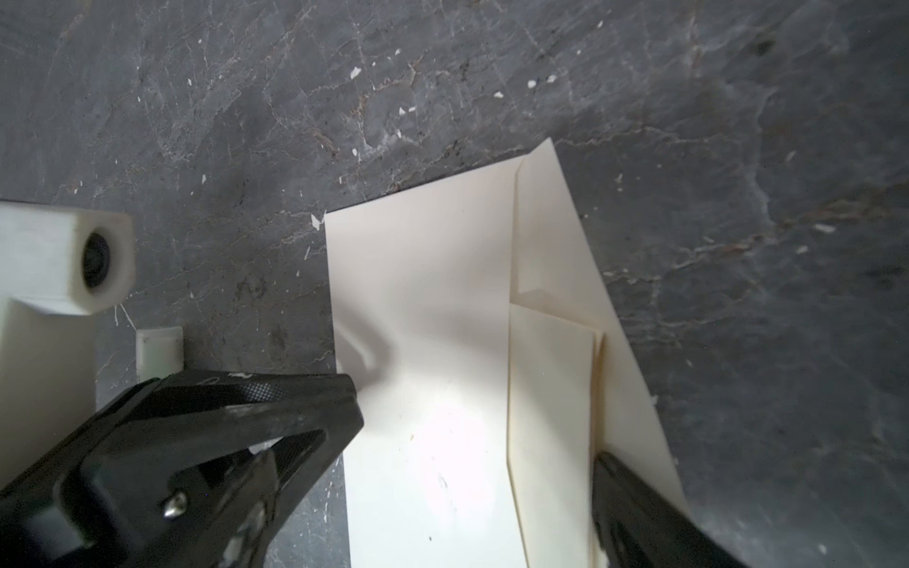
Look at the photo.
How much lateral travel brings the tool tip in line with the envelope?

right: 2.3 cm

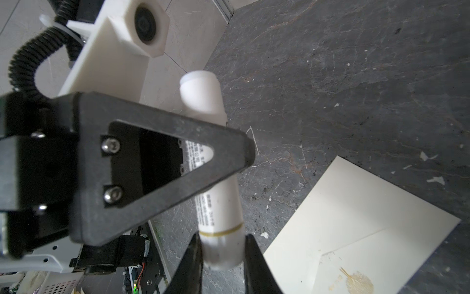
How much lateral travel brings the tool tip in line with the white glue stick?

left: 0.2 cm

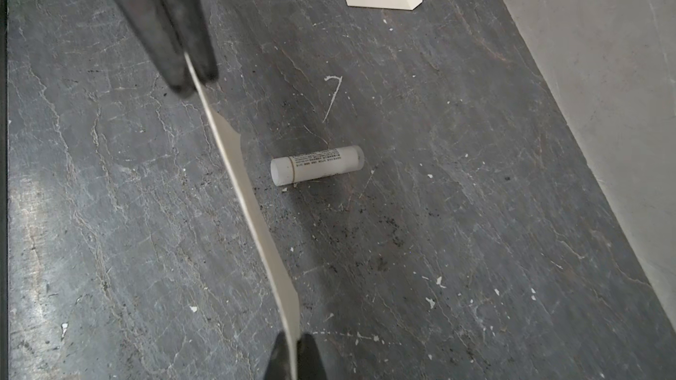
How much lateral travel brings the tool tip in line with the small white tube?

right: 4.9 cm

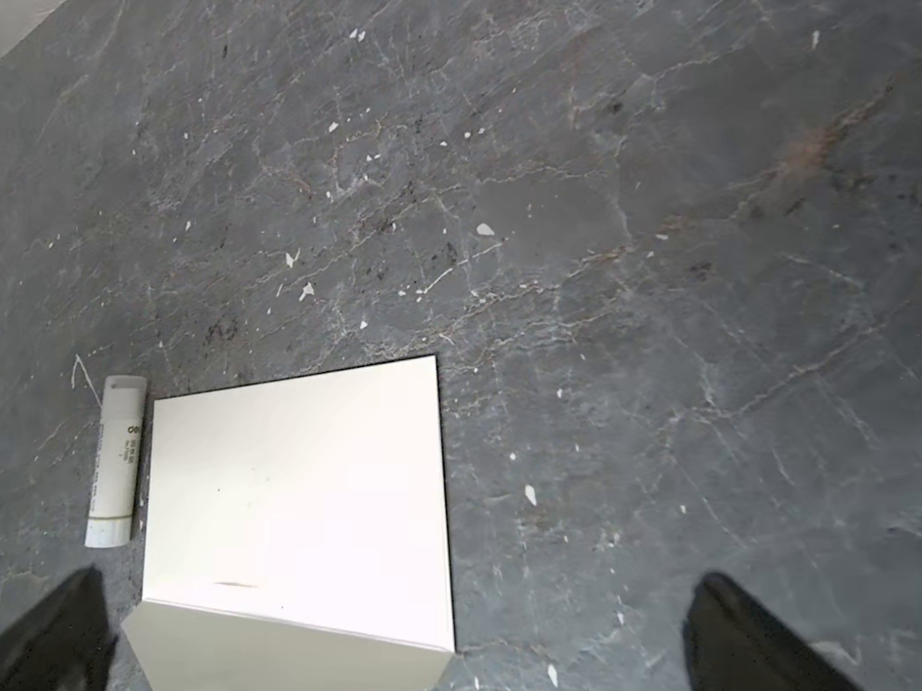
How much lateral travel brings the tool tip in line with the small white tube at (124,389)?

left: 17.4 cm

